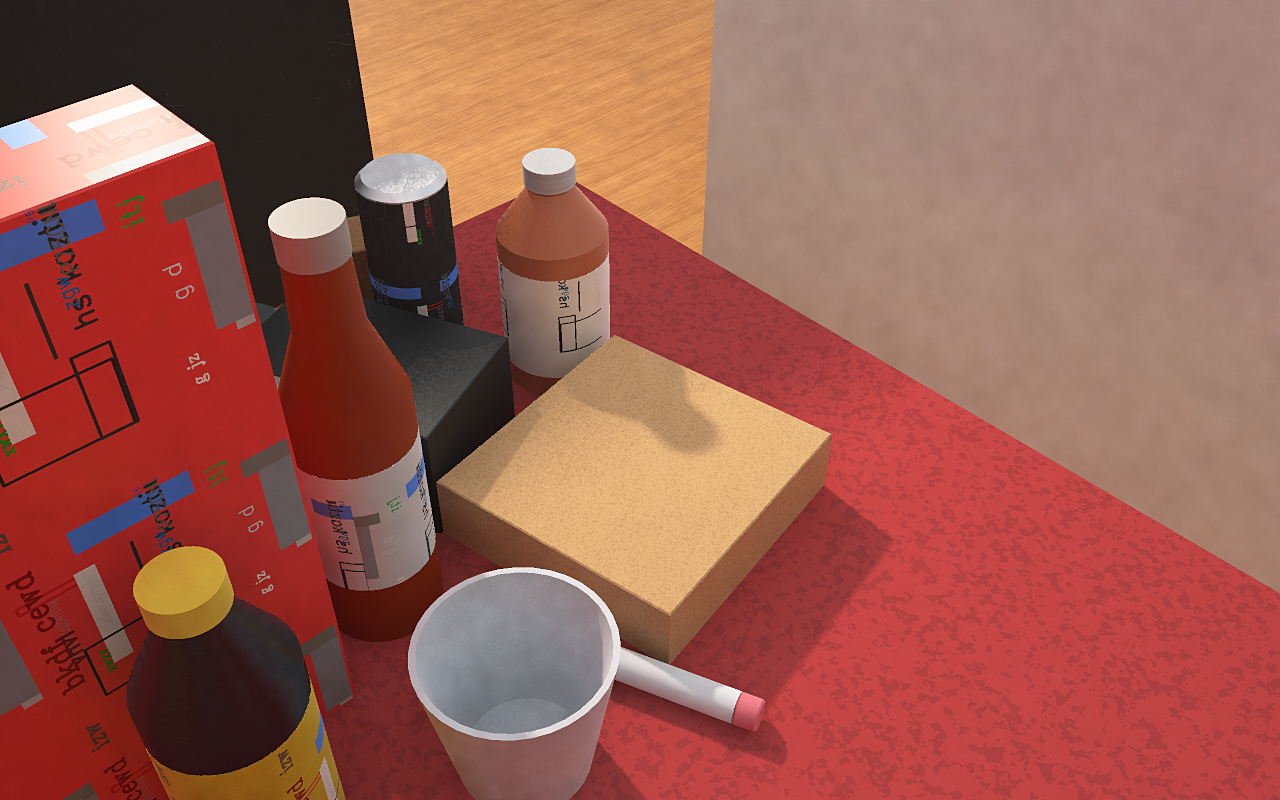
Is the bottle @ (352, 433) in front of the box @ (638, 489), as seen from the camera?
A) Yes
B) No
A) Yes
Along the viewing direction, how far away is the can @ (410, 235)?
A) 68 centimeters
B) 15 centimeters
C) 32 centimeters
A) 68 centimeters
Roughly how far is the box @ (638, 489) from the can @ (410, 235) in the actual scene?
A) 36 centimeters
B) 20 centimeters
B) 20 centimeters
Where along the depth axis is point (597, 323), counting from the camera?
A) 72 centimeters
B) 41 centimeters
A) 72 centimeters
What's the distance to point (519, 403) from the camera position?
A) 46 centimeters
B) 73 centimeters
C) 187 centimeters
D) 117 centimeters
B) 73 centimeters
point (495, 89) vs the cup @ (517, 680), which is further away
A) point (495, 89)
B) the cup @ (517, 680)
A) point (495, 89)
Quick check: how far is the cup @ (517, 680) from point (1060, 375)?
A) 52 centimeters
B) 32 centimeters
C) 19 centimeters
A) 52 centimeters
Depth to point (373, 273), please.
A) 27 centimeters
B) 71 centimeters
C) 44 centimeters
B) 71 centimeters
